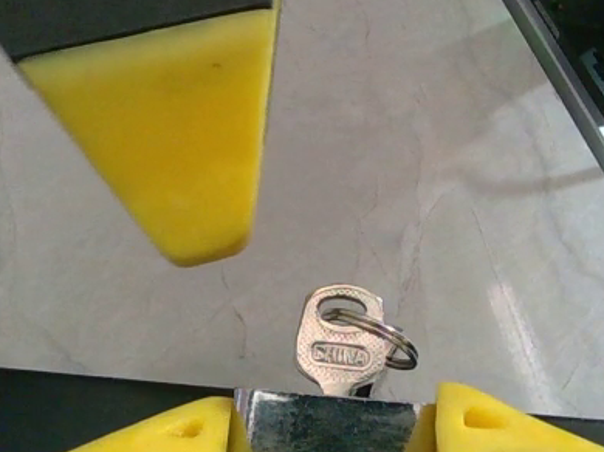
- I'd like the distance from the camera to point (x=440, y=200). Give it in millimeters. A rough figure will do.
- 364 mm.
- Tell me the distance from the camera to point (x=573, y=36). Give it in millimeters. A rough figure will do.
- 434 mm.
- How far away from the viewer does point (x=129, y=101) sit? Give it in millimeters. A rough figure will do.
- 86 mm.
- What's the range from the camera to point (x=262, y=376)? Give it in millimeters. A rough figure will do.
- 306 mm.
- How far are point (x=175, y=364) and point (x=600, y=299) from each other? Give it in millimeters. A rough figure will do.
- 228 mm.
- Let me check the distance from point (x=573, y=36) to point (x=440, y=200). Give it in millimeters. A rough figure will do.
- 184 mm.
